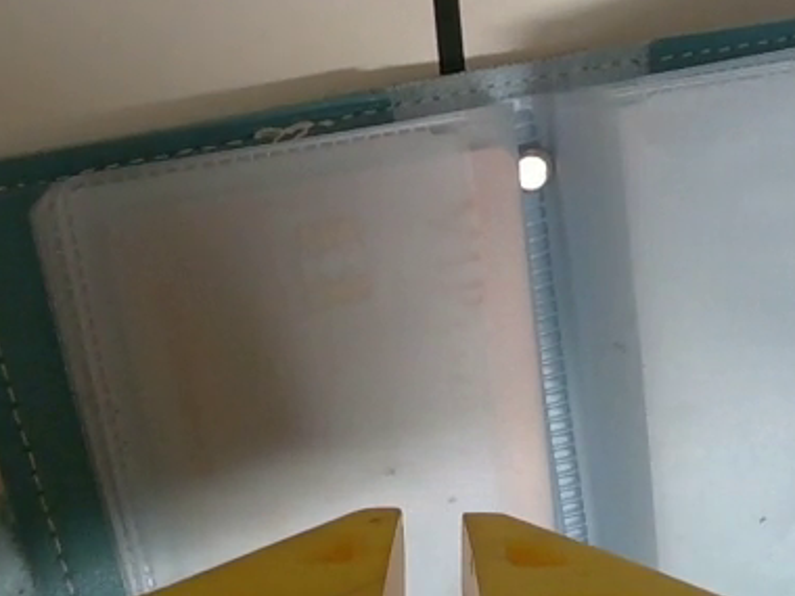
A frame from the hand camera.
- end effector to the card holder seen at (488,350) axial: 3.1 centimeters
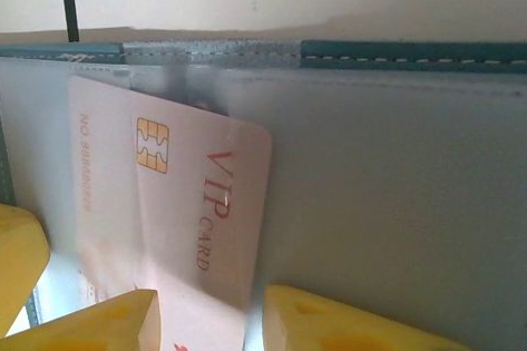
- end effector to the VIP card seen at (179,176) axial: 1.8 centimeters
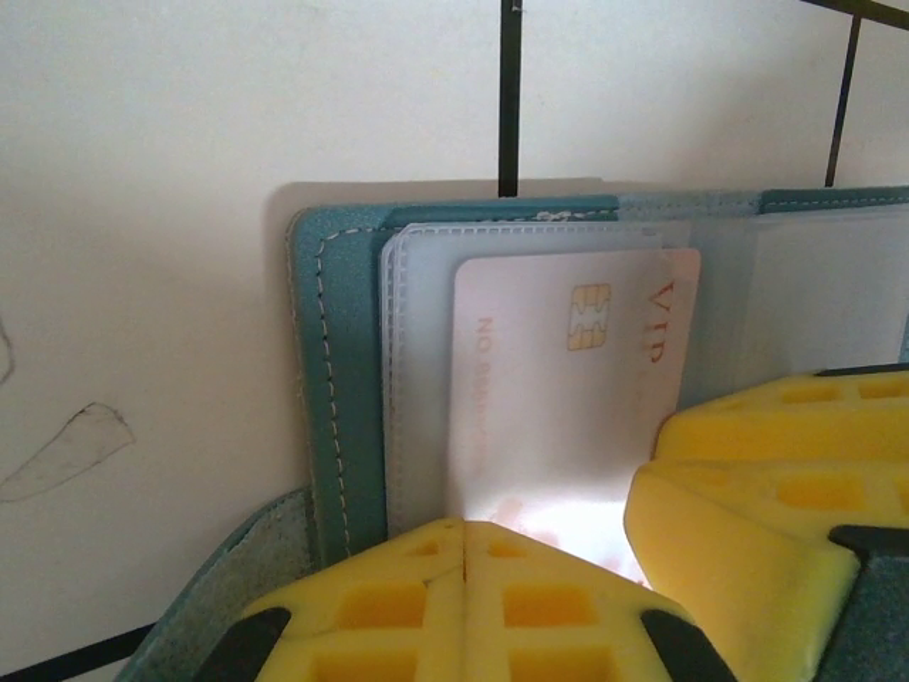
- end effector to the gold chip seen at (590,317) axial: 2.1 centimeters
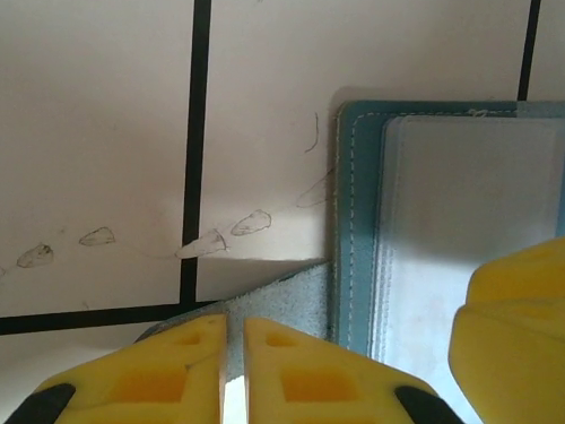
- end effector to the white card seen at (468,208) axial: 3.7 centimeters
